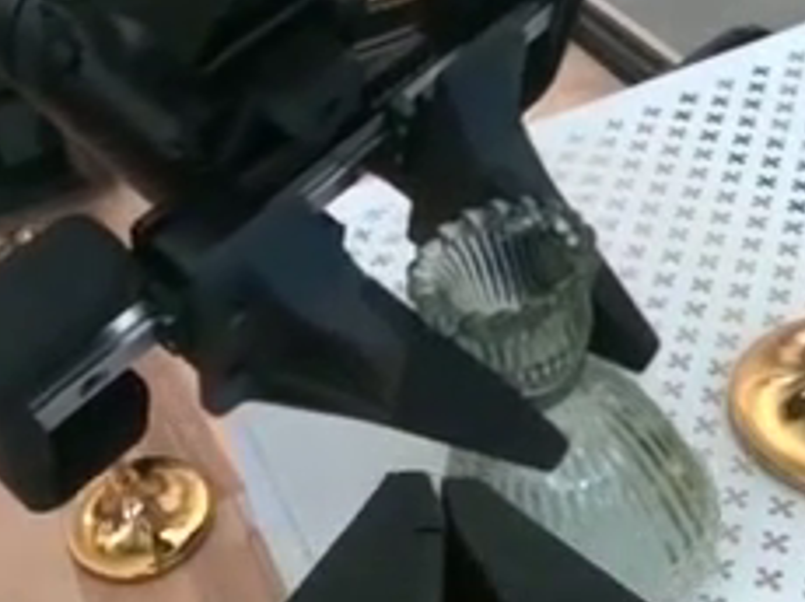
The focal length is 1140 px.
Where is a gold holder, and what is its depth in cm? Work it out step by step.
Pixel: (145, 502)
Endpoints: (78, 519), (211, 519)
Span in the image = 211 - 78 = 133 px
Real span ≈ 6.1 cm
Depth = focal length · real span / span in the image = 1140 · 6.1 / 133 = 52.3 cm
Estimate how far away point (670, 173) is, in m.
0.393
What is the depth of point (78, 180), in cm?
71.6
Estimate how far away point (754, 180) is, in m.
0.384
